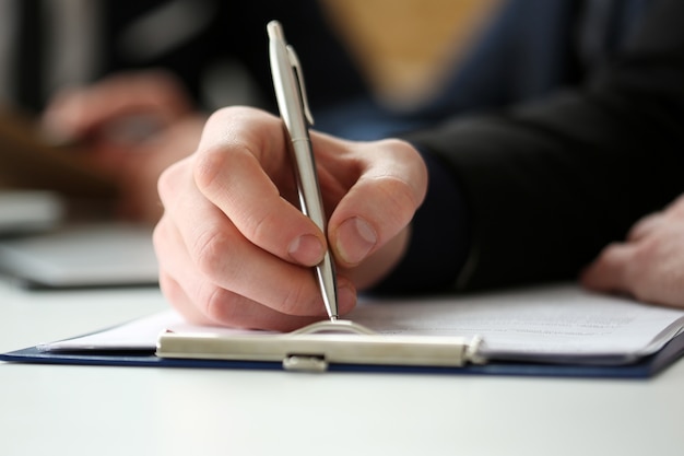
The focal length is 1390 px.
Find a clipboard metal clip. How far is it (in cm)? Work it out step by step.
Pixel: (323, 347)
Edge pixels: (160, 343), (478, 350)
Size in the image = sqrt((478 - 160)^2 + (350 - 343)^2) = 318 px
Physical size ≈ 11.5 cm
Depth = focal length * physical size / size in the image = 1390 * 11.5 / 318 = 50.3 cm
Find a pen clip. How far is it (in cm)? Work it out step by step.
Pixel: (299, 82)
Edge pixels: (289, 45), (310, 125)
Size in the image = sqrt((310 - 289)^2 + (125 - 45)^2) = 83 px
Physical size ≈ 3.5 cm
Depth = focal length * physical size / size in the image = 1390 * 3.5 / 83 = 58.6 cm
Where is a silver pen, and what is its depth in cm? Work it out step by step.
Pixel: (302, 148)
Edge pixels: (275, 21), (337, 318)
Size in the image = sqrt((337 - 275)^2 + (318 - 21)^2) = 303 px
Physical size ≈ 12.6 cm
Depth = focal length * physical size / size in the image = 1390 * 12.6 / 303 = 57.8 cm
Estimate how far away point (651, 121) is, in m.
0.78
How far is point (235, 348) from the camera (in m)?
0.51
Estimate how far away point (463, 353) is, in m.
0.49
